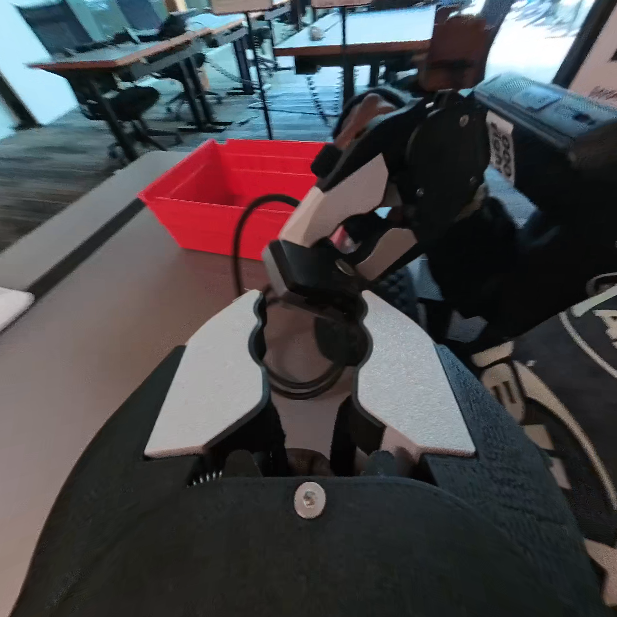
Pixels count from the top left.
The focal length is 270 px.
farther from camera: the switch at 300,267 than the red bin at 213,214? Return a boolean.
false

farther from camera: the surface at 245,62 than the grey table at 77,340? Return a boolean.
true

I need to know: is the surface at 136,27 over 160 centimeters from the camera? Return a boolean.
true

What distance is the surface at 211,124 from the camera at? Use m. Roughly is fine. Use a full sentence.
The range from the camera to the surface at 211,124 is 3.04 meters.

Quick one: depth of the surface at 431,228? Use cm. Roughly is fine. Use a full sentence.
Looking through the camera, the surface at 431,228 is about 20 centimeters away.

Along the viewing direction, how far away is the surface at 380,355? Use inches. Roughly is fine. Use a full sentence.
The surface at 380,355 lies at roughly 3 inches from the camera.

